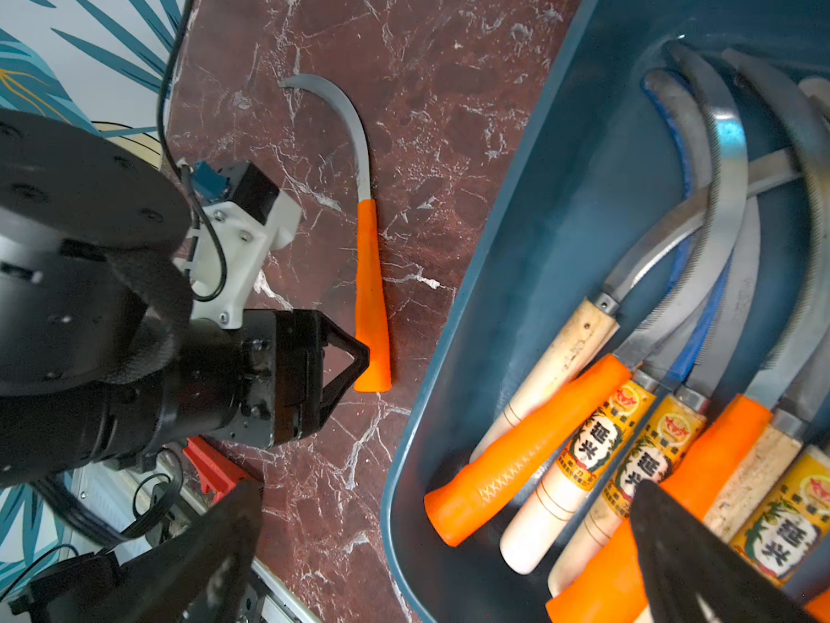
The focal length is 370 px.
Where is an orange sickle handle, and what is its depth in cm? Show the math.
Position in the image: (464, 504)
Edges: (433, 526), (628, 369)
Size in the image = √((628 − 433)² + (526 − 369)²) = 250 px
Physical size ≈ 14.5 cm
Distance from the camera = focal length × physical size / size in the image = 370 × 14.5 / 250 = 21.5 cm
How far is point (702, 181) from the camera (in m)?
0.20
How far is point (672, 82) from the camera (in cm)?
20.8
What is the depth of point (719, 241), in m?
0.19
